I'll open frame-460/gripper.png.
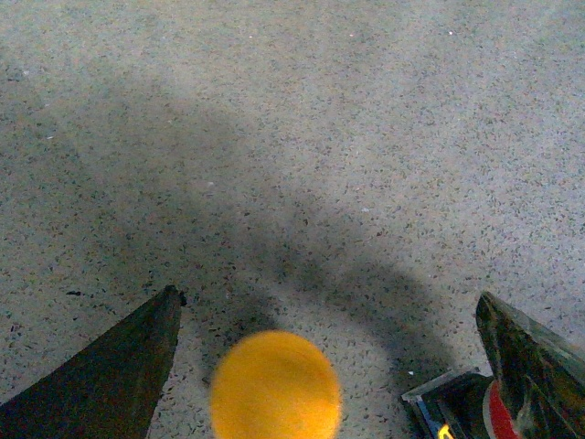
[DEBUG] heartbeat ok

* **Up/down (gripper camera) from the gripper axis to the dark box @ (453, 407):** down
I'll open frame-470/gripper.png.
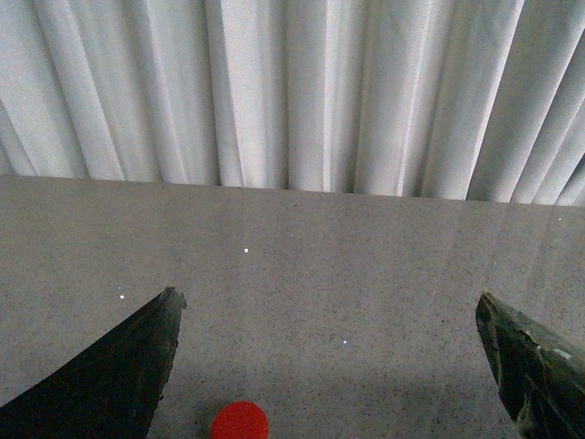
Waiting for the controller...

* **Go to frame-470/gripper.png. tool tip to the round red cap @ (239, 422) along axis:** 2.4 inches
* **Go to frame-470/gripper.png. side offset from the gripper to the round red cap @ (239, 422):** 1.7 inches left
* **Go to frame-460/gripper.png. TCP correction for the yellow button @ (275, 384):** 0.5 inches left and 0.8 inches down
